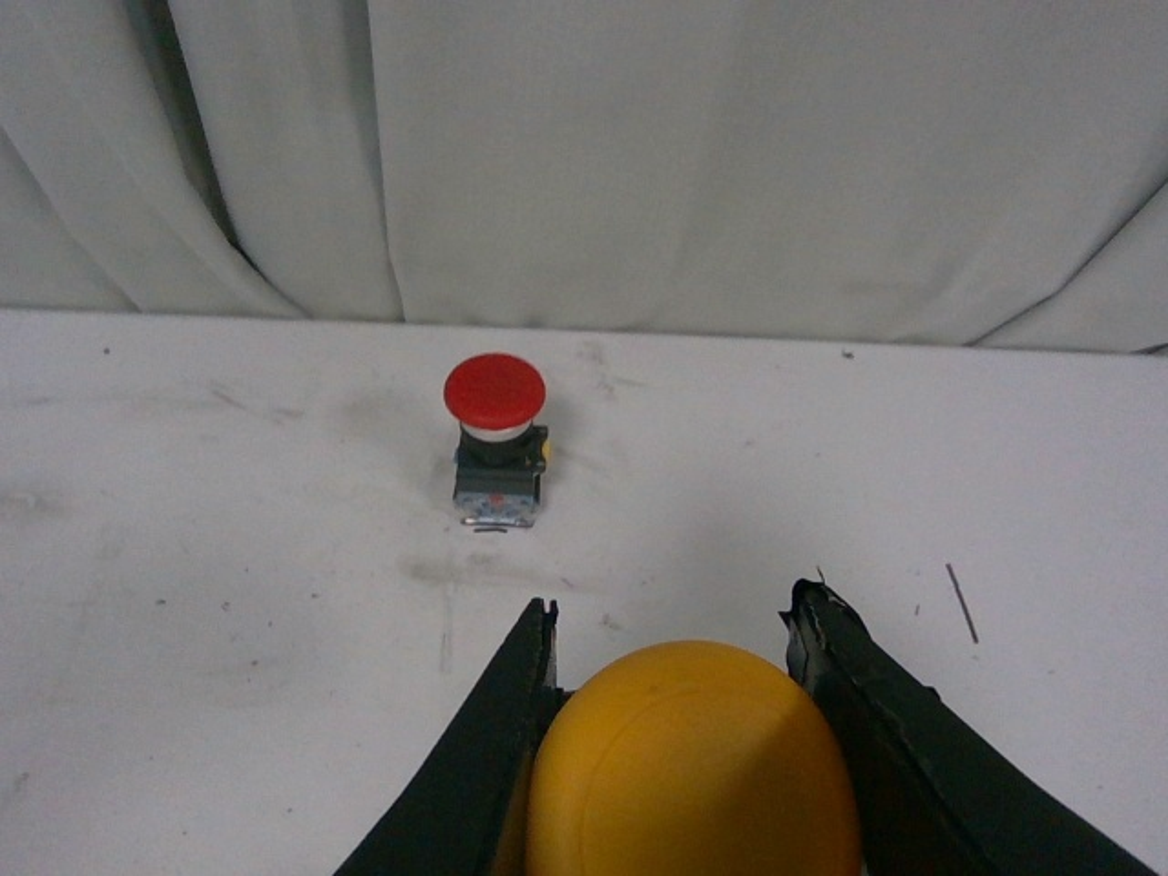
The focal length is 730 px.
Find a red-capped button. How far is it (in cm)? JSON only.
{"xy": [493, 391], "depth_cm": 27.3}
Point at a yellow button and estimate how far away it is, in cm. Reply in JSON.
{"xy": [690, 761], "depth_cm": 7.4}
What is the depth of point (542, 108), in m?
0.279
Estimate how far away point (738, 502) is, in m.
0.340
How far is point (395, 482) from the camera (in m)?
0.332
